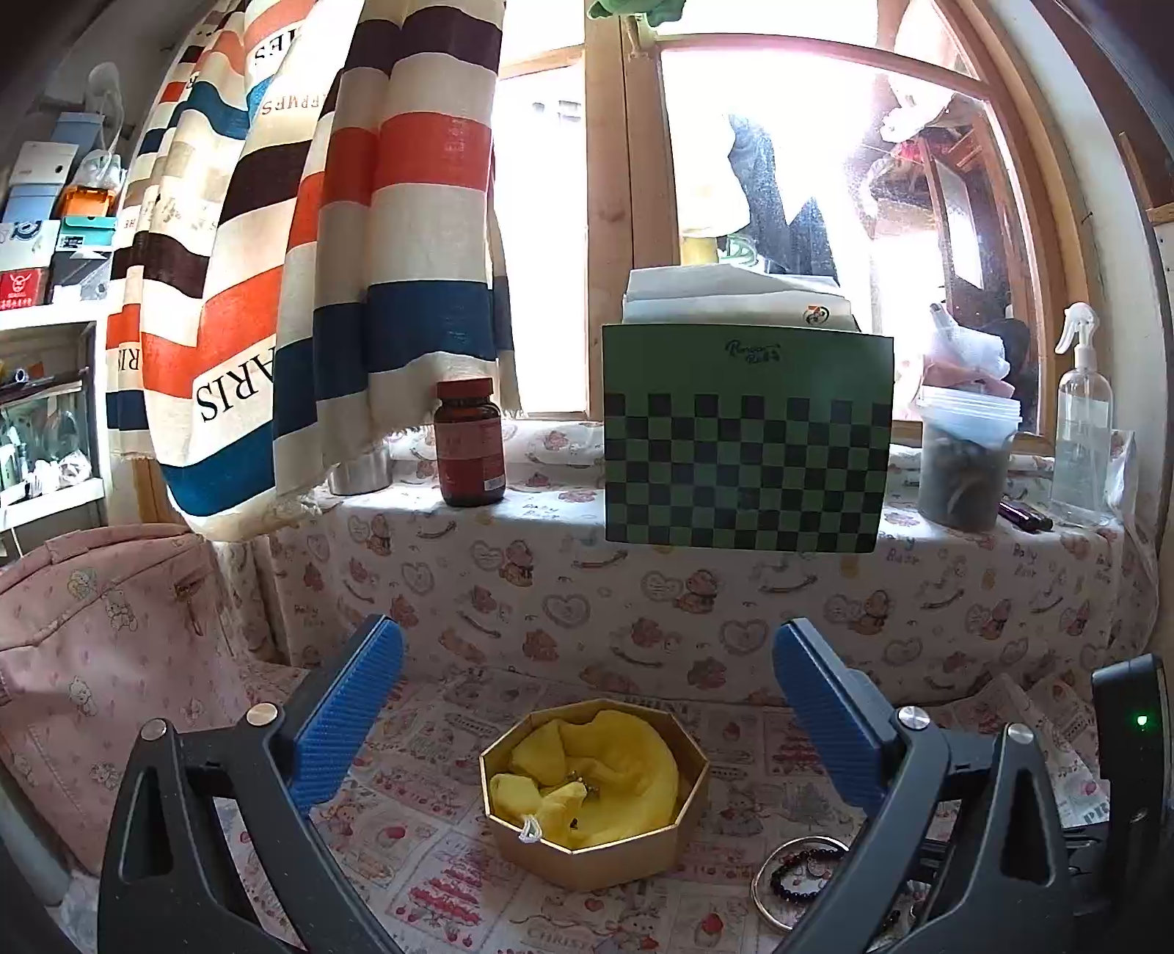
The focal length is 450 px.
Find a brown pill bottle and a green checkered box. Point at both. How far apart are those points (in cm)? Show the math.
Brown pill bottle: at (469, 439), depth ≈ 34.6 cm
Green checkered box: at (748, 439), depth ≈ 24.2 cm
Offset across the image ≈ 18.3 cm
Depth offset = 34.6 - 24.2 = 10.4 cm
Straight-line distance = √(offset across the image² + depth offset²) = √(18.3² + 10.4²) = 21.0 cm
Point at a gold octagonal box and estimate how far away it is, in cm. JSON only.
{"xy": [594, 843], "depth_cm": 16.8}
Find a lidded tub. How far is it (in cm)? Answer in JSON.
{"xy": [962, 461], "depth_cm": 25.0}
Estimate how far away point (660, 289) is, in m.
0.27
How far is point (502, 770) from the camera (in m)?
0.23
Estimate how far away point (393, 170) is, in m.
0.25
